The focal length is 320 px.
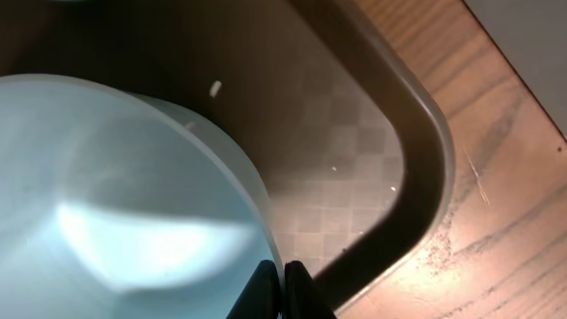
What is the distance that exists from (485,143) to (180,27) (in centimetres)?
13.9

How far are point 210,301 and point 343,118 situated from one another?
96mm

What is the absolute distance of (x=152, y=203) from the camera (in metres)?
0.129

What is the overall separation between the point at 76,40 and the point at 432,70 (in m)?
0.146

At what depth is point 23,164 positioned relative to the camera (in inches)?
4.30

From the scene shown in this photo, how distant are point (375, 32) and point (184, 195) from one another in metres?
0.101

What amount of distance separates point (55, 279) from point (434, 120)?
0.164 meters

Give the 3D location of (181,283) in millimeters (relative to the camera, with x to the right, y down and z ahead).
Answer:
(-45, 55, 137)

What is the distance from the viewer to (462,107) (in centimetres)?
13.7

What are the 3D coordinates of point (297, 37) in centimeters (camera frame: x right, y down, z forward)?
(0.5, -4.9, 12.6)

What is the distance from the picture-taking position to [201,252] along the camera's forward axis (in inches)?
5.30

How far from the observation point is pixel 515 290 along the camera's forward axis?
15.7cm

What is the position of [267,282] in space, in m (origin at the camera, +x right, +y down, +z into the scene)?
(-0.004, 0.030, 0.076)

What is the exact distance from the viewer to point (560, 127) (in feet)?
0.454

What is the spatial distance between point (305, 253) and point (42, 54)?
0.455 ft

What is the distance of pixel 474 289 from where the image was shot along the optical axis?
15.6 centimetres

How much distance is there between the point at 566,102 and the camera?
136 millimetres

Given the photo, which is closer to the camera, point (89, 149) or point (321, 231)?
point (89, 149)

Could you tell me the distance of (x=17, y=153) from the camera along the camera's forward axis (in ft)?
0.347
